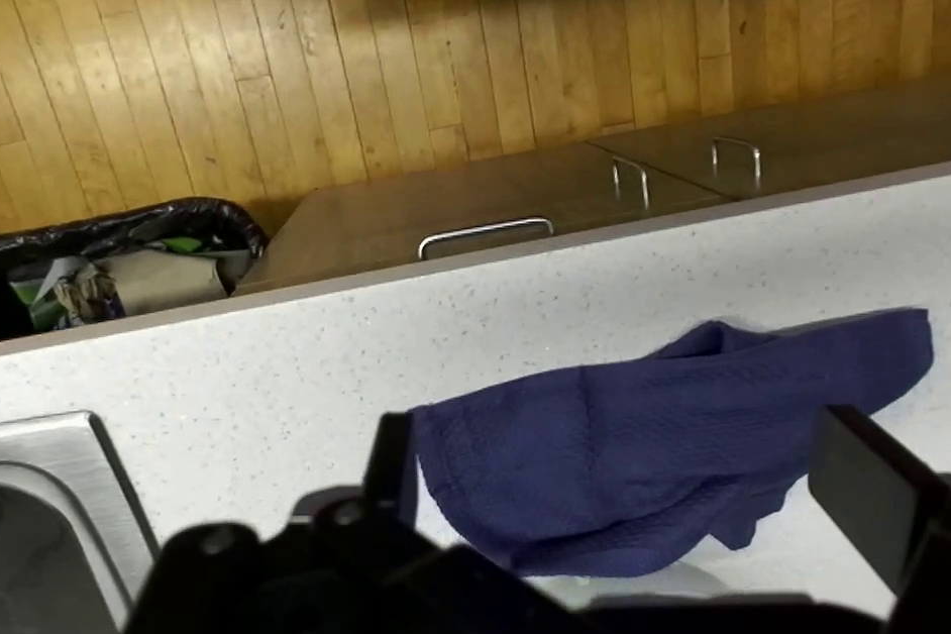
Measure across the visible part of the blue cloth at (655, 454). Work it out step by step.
Physical size ≈ 31.9 cm
Opposite edges: (445, 517), (924, 376)
Size in pixels = √((924 - 445)² + (517 - 376)²) = 499 px
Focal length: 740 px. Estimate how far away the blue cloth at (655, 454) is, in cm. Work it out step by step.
Distance from the camera = focal length · physical size / size in pixels = 740 · 31.9 / 499 = 47.3 cm
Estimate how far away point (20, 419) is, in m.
0.452
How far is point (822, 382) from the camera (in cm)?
44.5
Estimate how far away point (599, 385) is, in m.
0.466
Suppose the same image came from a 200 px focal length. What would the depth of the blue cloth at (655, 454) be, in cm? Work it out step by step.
Distance from the camera = focal length · physical size / size in pixels = 200 · 31.9 / 499 = 12.8 cm
